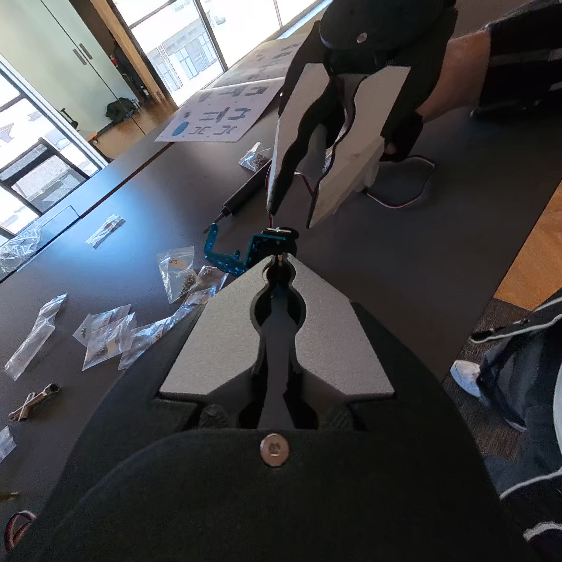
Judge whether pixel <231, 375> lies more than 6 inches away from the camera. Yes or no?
No

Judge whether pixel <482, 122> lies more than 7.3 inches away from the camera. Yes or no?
Yes

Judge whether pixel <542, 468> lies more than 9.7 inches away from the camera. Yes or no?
No

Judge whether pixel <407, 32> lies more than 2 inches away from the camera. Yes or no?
Yes

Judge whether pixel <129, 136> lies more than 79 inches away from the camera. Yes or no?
Yes

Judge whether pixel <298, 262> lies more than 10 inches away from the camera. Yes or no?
No

